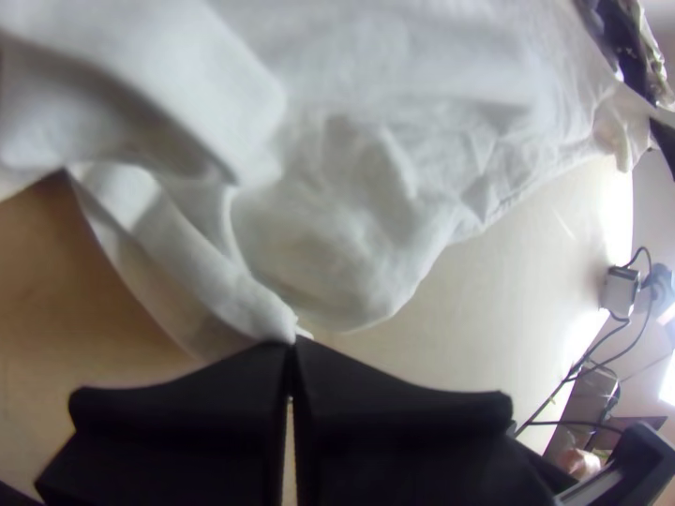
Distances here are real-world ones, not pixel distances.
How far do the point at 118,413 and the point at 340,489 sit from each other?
31 millimetres

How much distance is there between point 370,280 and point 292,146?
0.208 feet

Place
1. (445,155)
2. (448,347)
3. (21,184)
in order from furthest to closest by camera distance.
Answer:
(448,347), (445,155), (21,184)

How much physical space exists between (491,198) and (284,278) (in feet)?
0.406

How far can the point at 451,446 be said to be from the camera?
0.040m

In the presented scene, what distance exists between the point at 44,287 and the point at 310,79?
13.2 cm

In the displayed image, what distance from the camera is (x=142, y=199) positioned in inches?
3.69

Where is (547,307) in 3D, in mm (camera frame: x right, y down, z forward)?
(197, 48, 252)

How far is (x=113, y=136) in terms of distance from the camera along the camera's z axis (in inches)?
3.37

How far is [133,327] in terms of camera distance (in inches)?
3.83

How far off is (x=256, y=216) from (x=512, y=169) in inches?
6.26

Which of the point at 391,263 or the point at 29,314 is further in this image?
the point at 391,263

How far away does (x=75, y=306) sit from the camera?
0.280 ft

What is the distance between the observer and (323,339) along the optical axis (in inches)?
5.38

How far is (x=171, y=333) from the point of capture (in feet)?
0.338

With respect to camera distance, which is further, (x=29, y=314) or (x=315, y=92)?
(x=315, y=92)

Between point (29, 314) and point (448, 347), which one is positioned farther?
point (448, 347)

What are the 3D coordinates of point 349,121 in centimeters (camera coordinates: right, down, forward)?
(0.6, -5.6, 13.1)

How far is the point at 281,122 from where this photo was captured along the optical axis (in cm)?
12.0

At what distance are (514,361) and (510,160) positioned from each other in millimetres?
162

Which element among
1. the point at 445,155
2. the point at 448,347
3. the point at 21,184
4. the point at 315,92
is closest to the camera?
the point at 21,184

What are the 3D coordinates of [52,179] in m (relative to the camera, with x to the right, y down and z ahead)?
(-0.095, -0.026, 0.076)

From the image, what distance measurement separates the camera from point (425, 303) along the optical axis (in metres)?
0.163
